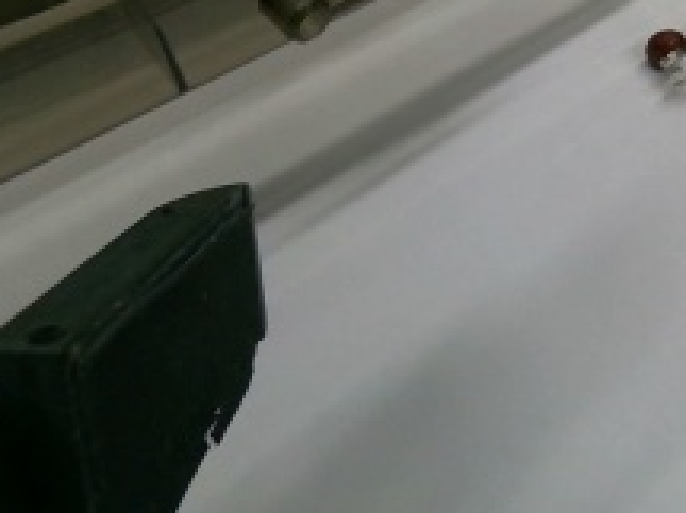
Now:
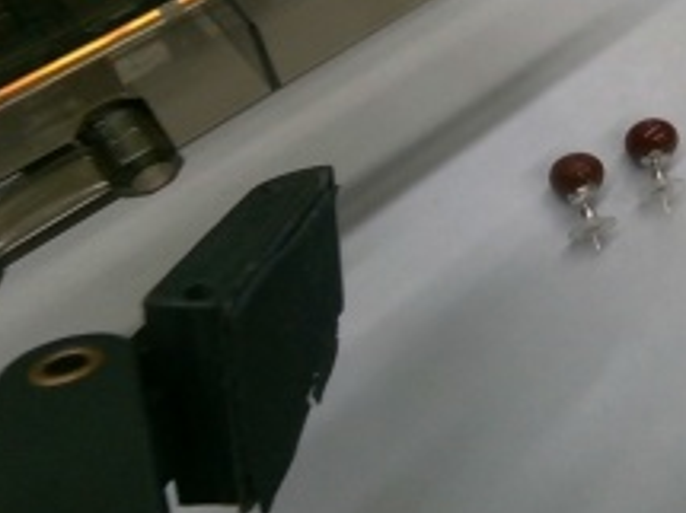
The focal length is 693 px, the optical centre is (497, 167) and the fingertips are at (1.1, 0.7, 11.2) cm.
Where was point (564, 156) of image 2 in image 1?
[658, 32]
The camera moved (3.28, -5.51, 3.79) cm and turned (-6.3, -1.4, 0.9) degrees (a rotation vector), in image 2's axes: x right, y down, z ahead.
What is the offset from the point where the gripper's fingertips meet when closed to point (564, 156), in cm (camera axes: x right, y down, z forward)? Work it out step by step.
Same point in image 1: (658, 32)
Lens distortion: small
With the camera's turn undone = (658, 32) rotated by (6.3, 1.4, -0.9) degrees = (678, -53)
Shift in y = -53 - 156 = -209 px
Pixels from centre = -53 - 167 = -220 px
Depth = (focal length * move down - pixels from centre * move ahead) / shift = (693 * (-5.51) - (-220) * 3.79) / (-209) = (-3818.43 - (-833.8)) / (-209) = -2984.63 / (-209) = 14.3 cm
Right of the camera = (x - centre x) * depth / focal length = (564 - 497) * 14.3 / 693 = 1.4 cm
Down from the camera = (y - centre y) * depth / focal length = (156 - 167) * 14.3 / 693 = -0.2 cm
From the fingertips = (right, down, depth) - fingertips = (1.4, -0.2, 14.3) - (1.1, 0.7, 11.2) = (0.3, -0.9, 3.1) cm
Between the fingers? no
